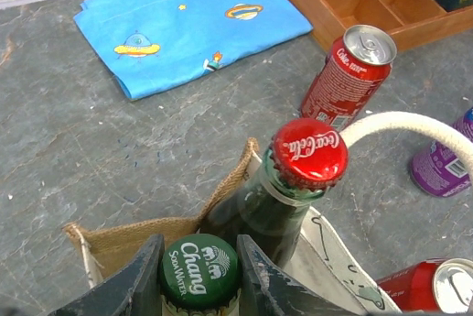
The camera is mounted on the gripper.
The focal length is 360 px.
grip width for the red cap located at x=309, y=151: 3 cm
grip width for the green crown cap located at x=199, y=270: 2 cm
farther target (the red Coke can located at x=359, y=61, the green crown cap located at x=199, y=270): the red Coke can
